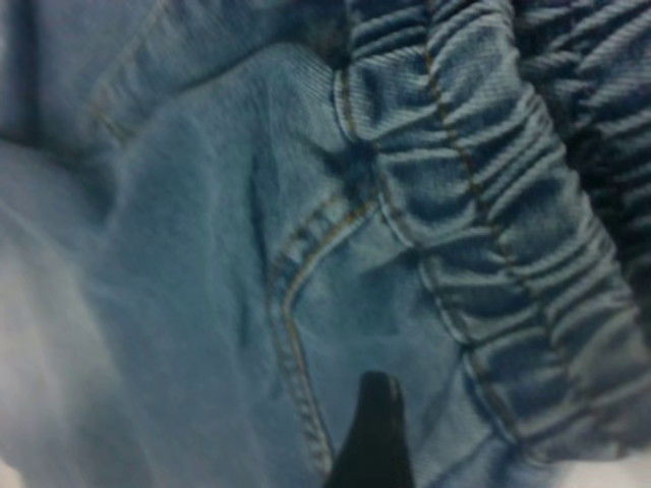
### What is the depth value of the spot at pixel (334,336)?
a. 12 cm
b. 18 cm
b

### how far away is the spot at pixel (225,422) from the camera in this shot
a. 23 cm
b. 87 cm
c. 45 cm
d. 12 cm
a

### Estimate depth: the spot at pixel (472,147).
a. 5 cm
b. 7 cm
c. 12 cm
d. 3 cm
c

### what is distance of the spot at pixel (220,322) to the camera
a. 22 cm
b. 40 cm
a

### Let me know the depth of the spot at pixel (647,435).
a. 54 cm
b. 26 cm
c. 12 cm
c

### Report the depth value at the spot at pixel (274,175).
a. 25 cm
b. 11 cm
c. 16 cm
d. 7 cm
c

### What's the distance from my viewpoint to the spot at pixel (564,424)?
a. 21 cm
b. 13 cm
b

